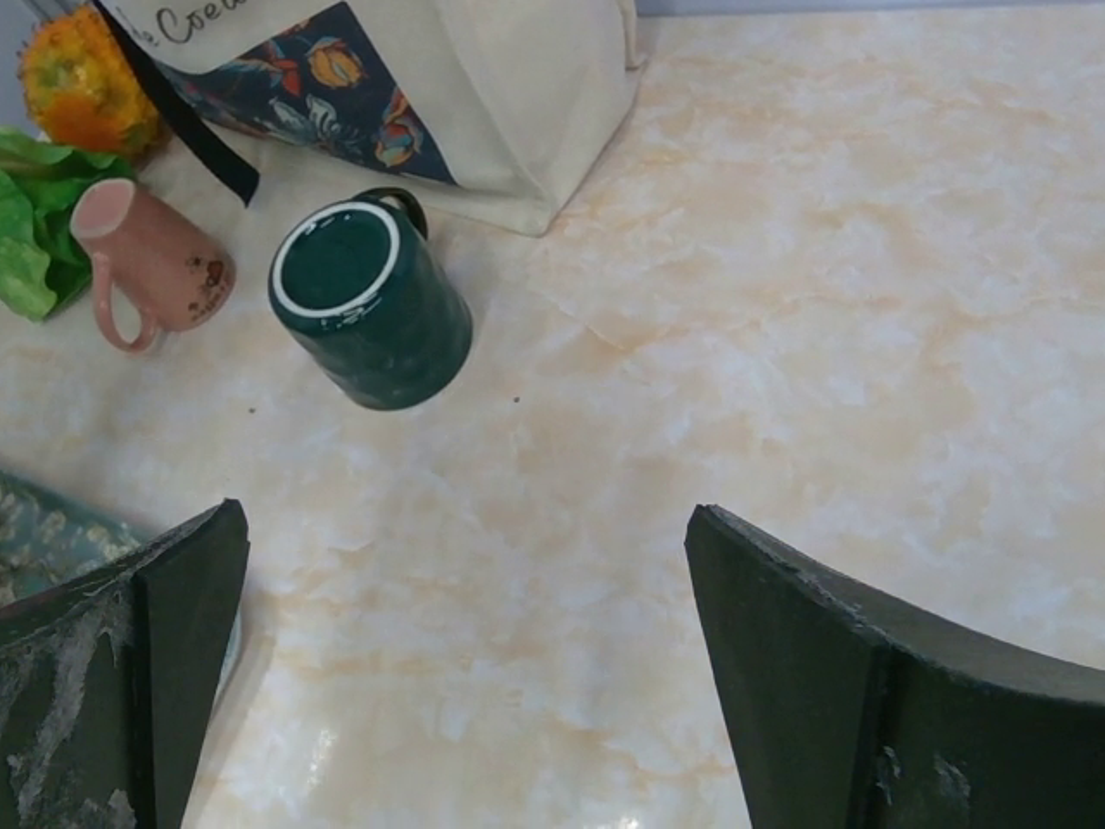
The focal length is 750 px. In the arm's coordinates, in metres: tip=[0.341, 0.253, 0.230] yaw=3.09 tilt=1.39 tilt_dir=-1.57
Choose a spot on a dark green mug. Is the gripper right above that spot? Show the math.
Dark green mug: at (366, 303)
Going straight down, the gripper lands at: (619, 696)
Gap right in the image ≈ -0.092 m
Gap up in the image ≈ 0.166 m
Image right, in the arm's axes = (cos(yaw), sin(yaw)) = (cos(3.09), sin(3.09)) = (-0.999, 0.052)
Image up, in the arm's axes = (-sin(yaw), cos(yaw)) = (-0.052, -0.999)
Move = gap right × image right + gap up × image up = -0.092 × (-0.999, 0.052) + 0.166 × (-0.052, -0.999) = (0.083, -0.171) m
Goal = tip + move = (0.341, 0.253) + (0.083, -0.171) = (0.424, 0.082) m
Length of the move = √(0.083² + (-0.171)²) = 0.190 m
Lined up (within 0.02 m)? 0.190 ≥ 0.02, so no
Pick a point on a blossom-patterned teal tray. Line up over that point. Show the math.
Blossom-patterned teal tray: at (31, 531)
Going straight down, the gripper lands at: (619, 696)
Gap right in the image ≈ -0.351 m
Gap up in the image ≈ 0.111 m
Image right, in the arm's axes = (cos(yaw), sin(yaw)) = (cos(3.09), sin(3.09)) = (-0.999, 0.052)
Image up, in the arm's axes = (-sin(yaw), cos(yaw)) = (-0.052, -0.999)
Move = gap right × image right + gap up × image up = -0.351 × (-0.999, 0.052) + 0.111 × (-0.052, -0.999) = (0.345, -0.129) m
Goal = tip + move = (0.341, 0.253) + (0.345, -0.129) = (0.686, 0.124) m
Length of the move = √(0.345² + (-0.129)²) = 0.368 m
Lined up to begin with (within 0.02 m)? 0.368 ≥ 0.02, so no
